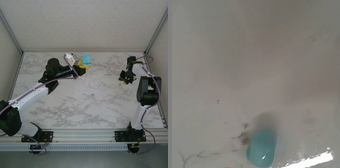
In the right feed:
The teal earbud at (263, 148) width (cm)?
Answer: Maybe 1.4 centimeters.
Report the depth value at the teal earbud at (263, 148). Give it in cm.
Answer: I'd estimate 11.9 centimeters.
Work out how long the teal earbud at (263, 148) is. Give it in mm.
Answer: I'd guess 22 millimeters.
